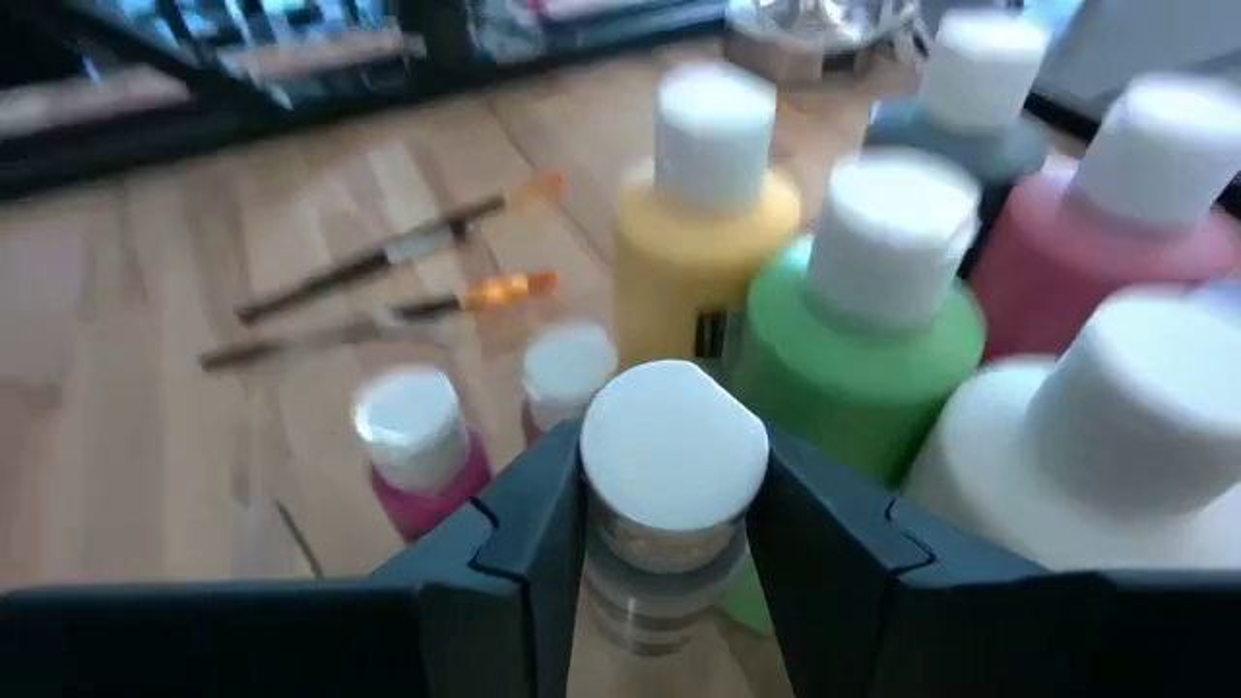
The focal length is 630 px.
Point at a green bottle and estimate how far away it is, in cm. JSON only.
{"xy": [863, 338], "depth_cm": 12.3}
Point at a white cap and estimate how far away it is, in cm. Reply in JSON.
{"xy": [1160, 161], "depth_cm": 13.2}
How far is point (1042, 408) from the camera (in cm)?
10.1
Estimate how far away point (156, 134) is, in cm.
43.2
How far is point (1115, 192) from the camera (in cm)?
14.1
